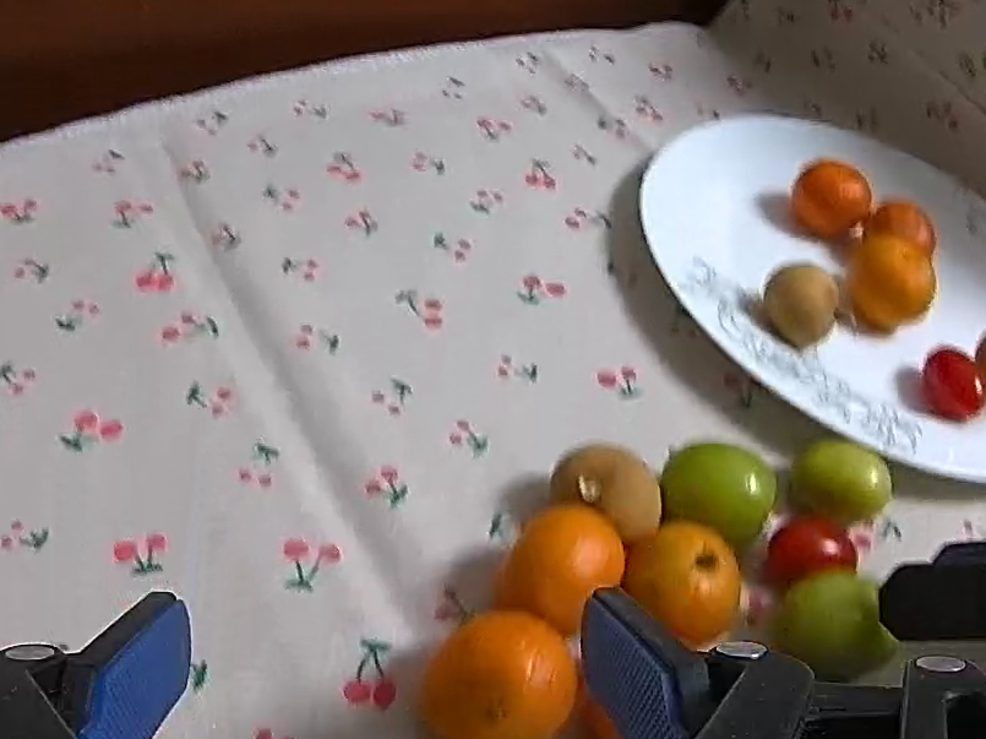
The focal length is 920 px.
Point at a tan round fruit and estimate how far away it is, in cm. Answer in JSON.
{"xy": [609, 479], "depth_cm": 22.8}
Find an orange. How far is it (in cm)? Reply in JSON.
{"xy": [500, 684], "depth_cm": 18.3}
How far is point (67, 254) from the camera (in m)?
0.300
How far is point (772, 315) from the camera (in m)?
0.289
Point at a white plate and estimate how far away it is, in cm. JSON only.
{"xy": [718, 224], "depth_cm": 33.3}
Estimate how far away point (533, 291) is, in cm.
30.7
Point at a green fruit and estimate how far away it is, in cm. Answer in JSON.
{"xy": [711, 484], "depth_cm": 22.9}
